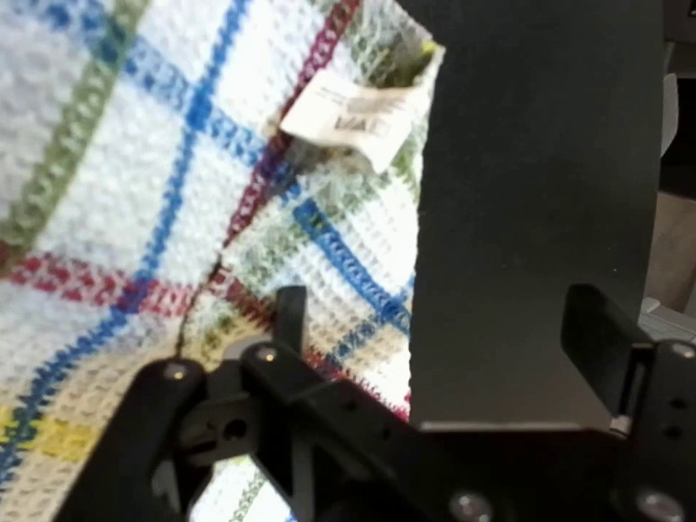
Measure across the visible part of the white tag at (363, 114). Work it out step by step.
Real span ≈ 3.0 cm
Endpoints: (305, 88), (407, 134)
Span in the image = √((407 - 305)² + (134 - 88)²) = 112 px
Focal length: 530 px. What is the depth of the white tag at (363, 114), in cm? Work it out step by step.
Distance = focal length × real span / span in the image = 530 × 3.0 / 112 = 14.2 cm
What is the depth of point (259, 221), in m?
0.143
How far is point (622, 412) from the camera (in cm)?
13.3
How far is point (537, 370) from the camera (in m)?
0.316
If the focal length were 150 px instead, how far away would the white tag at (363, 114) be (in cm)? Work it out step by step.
Distance = focal length × real span / span in the image = 150 × 3.0 / 112 = 4.0 cm
